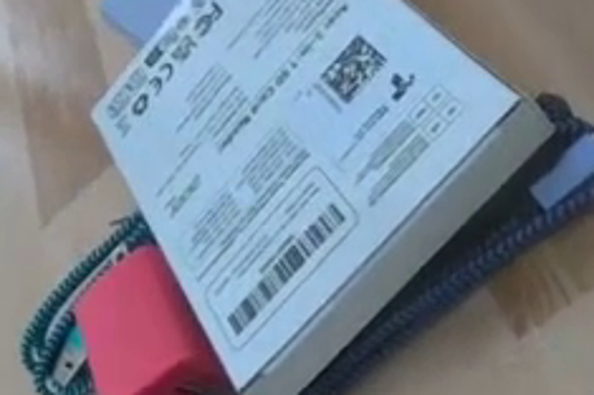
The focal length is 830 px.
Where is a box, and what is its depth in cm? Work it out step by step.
Position in the image: (314, 132)
Edge pixels: (168, 260), (413, 8)
Apparent size = sqrt((413 - 168)^2 + (260 - 8)^2) = 351 px
Physical size: about 8.1 cm
Distance from the camera = focal length * physical size / apparent size = 830 * 8.1 / 351 = 19.2 cm
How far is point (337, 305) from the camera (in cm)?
16.8
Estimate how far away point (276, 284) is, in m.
0.176
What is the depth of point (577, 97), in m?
0.192
